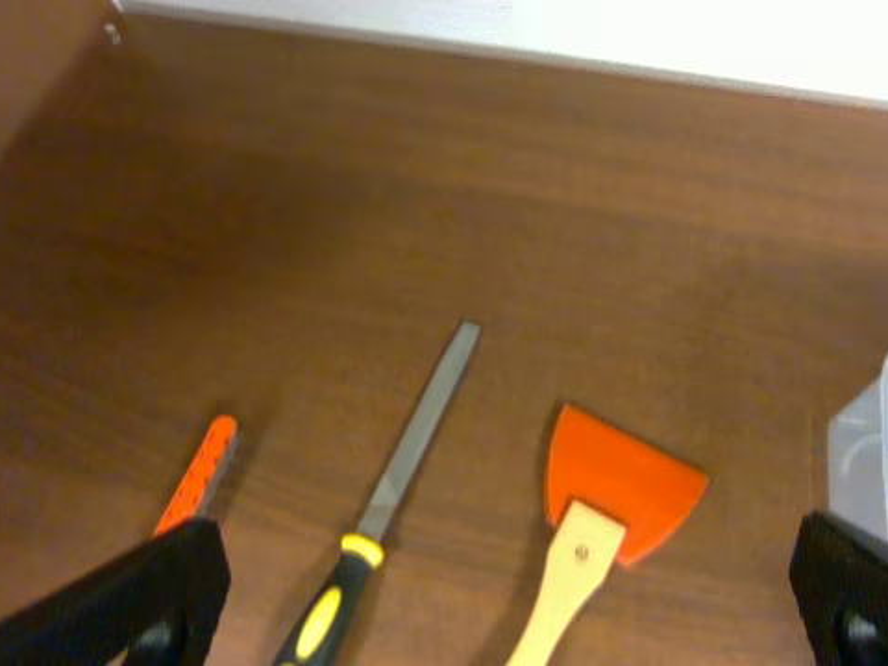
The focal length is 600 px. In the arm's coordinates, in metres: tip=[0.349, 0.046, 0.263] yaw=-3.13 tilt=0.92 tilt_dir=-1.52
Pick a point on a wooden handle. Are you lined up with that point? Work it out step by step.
Wooden handle: at (589, 537)
Going straight down, the gripper lands at: (538, 607)
Error right in the image ≈ 0.030 m
Error up in the image ≈ 0.037 m
Image right, in the arm's axes = (cos(yaw), sin(yaw)) = (cos(-3.13), sin(-3.13)) = (-1.000, -0.012)
Image up, in the arm's axes = (-sin(yaw), cos(yaw)) = (0.012, -1.000)
Move = error right × image right + error up × image up = 0.030 × (-1.000, -0.012) + 0.037 × (0.012, -1.000) = (-0.030, -0.037) m
Goal = tip + move = (0.349, 0.046) + (-0.030, -0.037) = (0.319, 0.009) m
Distance to move = √((-0.030)² + (-0.037)²) = 0.048 m
Lined up (within 0.02 m)? 0.048 ≥ 0.02, so no
